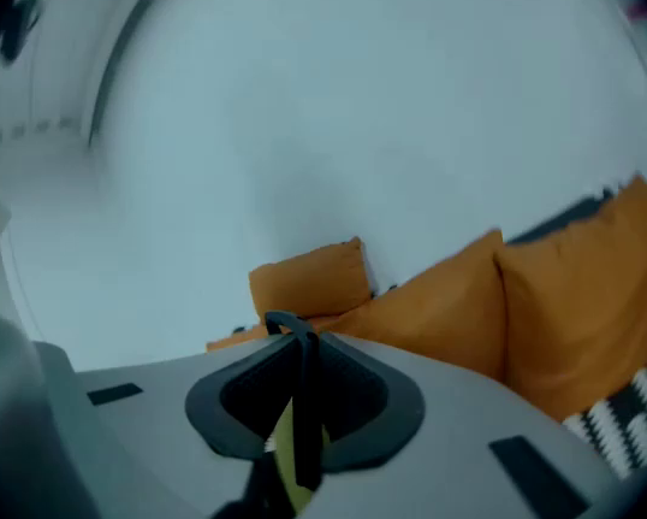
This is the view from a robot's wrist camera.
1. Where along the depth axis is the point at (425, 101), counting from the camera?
Close to 268 millimetres.
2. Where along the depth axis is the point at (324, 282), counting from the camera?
Close to 393 millimetres.
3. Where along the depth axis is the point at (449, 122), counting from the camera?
Close to 269 millimetres.
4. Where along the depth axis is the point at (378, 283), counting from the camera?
Close to 440 millimetres.
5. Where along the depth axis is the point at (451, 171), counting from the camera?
Close to 305 millimetres.
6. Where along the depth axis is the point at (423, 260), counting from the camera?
Close to 385 millimetres.
